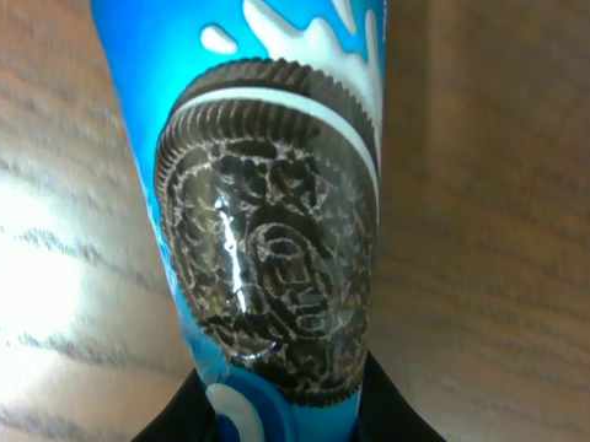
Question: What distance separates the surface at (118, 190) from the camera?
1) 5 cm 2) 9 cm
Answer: 2

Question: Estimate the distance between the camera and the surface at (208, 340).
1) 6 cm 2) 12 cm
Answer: 1

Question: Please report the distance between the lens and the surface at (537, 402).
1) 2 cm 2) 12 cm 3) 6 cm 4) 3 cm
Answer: 2

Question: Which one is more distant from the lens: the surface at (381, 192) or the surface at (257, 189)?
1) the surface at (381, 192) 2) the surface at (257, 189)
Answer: 1

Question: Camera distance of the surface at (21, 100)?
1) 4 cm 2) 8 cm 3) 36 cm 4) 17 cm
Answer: 2

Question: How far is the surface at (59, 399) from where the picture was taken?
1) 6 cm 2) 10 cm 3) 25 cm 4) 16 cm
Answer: 2

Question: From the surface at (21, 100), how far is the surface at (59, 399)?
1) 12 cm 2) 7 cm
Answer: 2

